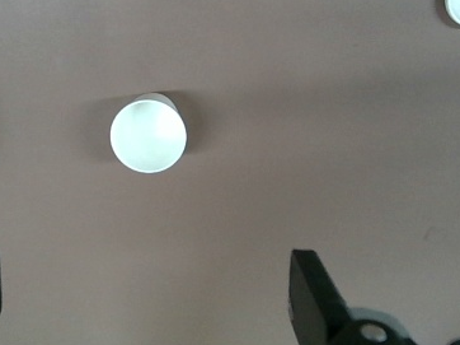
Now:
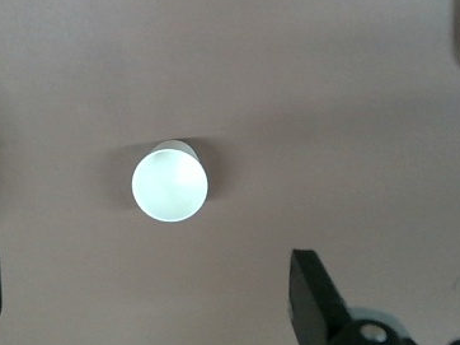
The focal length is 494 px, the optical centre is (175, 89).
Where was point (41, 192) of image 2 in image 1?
[19, 146]
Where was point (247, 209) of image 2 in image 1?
[226, 162]
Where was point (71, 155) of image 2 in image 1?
[50, 108]
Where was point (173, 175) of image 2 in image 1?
[152, 126]
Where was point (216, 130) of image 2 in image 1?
[196, 83]
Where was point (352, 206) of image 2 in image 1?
[330, 160]
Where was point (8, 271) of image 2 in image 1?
out of view
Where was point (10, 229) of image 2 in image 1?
out of view
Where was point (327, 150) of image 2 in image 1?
[306, 104]
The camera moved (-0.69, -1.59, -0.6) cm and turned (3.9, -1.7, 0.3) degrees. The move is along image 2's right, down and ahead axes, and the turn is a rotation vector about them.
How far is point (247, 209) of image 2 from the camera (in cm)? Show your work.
Same point in image 1: (226, 162)
Lens distortion: small
With the camera's turn undone = (226, 162) rotated by (-3.9, 1.7, -0.3) degrees = (242, 197)
Shift in y = 197 - 209 = -12 px
Pixels from centre = 197 - 89 = 108 px
Depth = (focal length × move down - pixels from centre × move ahead) / shift = (494 × (-1.59) - 108 × (-0.6)) / (-12) = (-785.46 - (-64.8)) / (-12) = -720.66 / (-12) = 60.1 cm
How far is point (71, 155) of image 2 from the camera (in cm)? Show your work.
Same point in image 1: (50, 108)
Lens distortion: small
With the camera's turn undone = (50, 108) rotated by (-3.9, 1.7, -0.3) degrees = (65, 142)
Shift in y = 142 - 155 = -13 px
Pixels from centre = 142 - 89 = 53 px
Depth = (focal length × move down - pixels from centre × move ahead) / shift = (494 × (-1.59) - 53 × (-0.6)) / (-13) = (-785.46 - (-31.8)) / (-13) = -753.66 / (-13) = 58.0 cm
